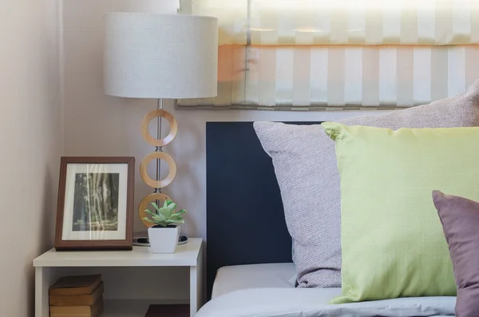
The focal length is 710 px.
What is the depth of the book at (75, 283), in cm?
227.0
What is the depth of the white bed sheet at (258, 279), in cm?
216.8
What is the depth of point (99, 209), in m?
2.31
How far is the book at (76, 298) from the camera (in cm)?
223.0
